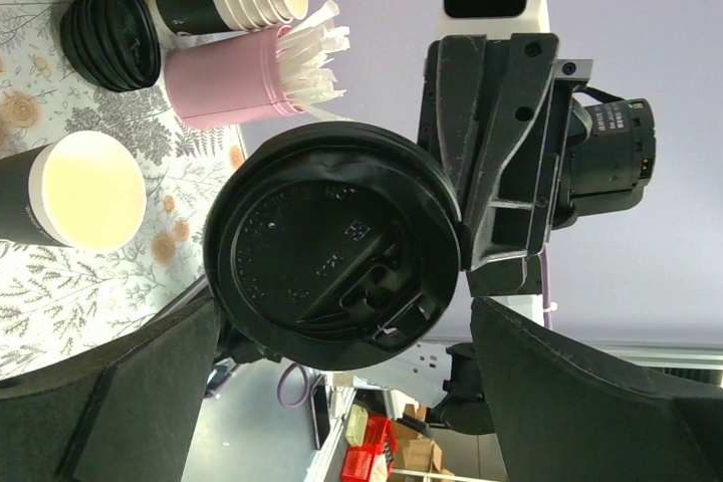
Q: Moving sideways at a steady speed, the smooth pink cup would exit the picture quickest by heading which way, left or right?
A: Left.
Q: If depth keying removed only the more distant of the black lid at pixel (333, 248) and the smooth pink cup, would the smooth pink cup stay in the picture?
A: No.
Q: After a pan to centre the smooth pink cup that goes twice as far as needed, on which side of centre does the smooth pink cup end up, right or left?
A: Right.
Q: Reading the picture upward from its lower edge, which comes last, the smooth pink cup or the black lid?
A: The smooth pink cup.
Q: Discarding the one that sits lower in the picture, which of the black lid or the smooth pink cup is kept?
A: The smooth pink cup.
